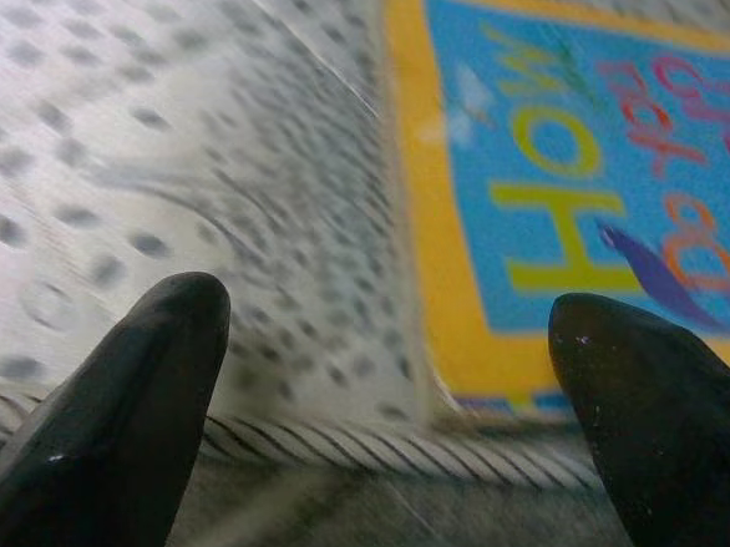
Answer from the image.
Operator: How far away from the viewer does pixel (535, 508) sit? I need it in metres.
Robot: 0.108 metres.
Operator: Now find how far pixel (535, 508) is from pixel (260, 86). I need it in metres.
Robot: 0.131 metres.
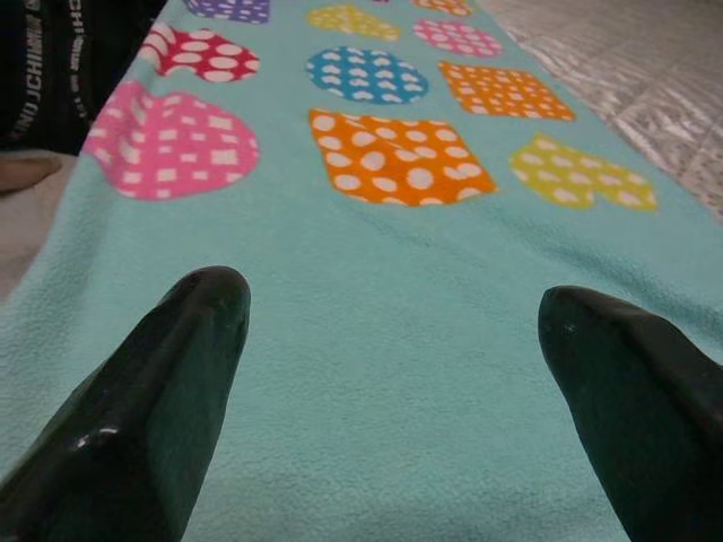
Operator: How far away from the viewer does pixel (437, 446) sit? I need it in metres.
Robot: 0.191 metres.
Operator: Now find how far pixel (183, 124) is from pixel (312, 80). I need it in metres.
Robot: 0.155 metres.
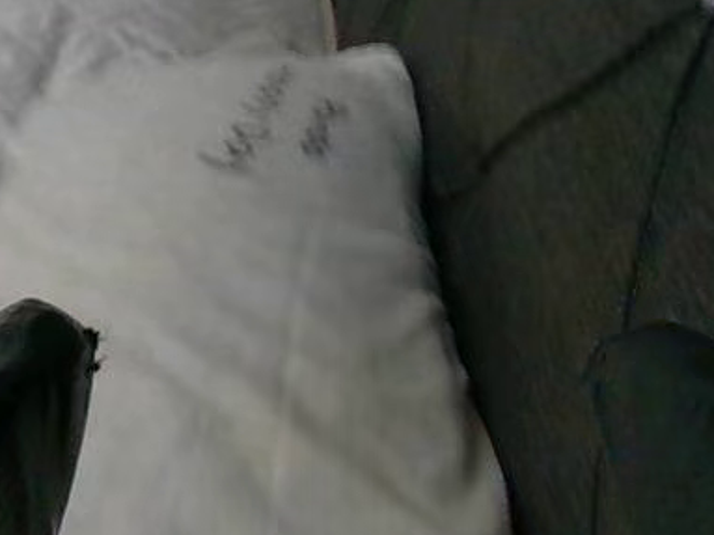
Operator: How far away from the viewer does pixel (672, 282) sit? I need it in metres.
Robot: 0.256 metres.
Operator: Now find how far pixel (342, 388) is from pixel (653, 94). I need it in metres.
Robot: 0.160 metres.
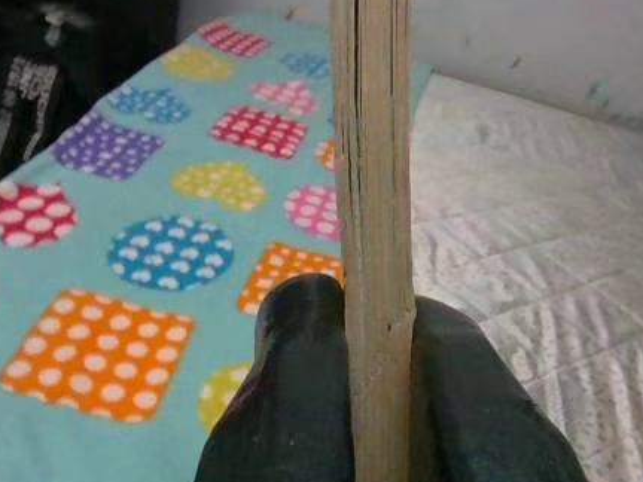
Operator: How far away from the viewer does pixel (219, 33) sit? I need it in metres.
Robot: 1.231 metres.
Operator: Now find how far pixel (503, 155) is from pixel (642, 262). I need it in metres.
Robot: 0.316 metres.
